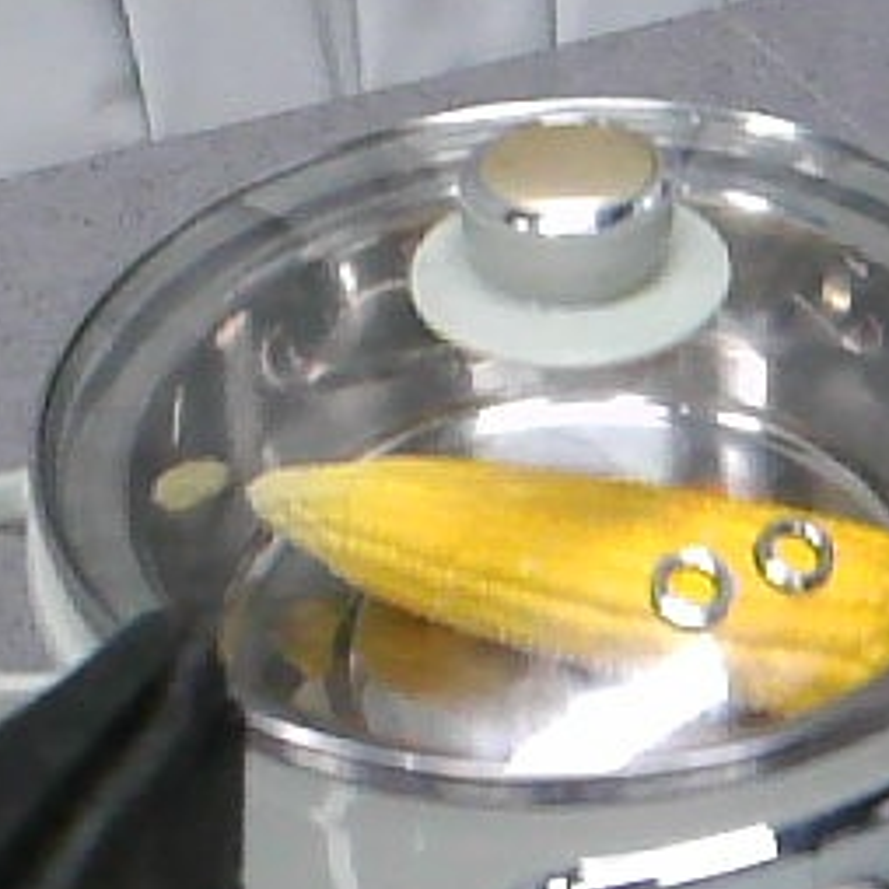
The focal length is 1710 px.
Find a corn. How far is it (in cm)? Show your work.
Location: (568, 568)
Opposite edges: (573, 661), (609, 482)
Apparent size = sqrt((609 - 573)^2 + (661 - 482)^2) = 183 px
Real size ≈ 4.5 cm
Depth = focal length * real size / apparent size = 1710 * 4.5 / 183 = 42.0 cm
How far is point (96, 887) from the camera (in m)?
0.087
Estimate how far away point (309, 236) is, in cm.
45.7
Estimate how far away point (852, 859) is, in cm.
31.5
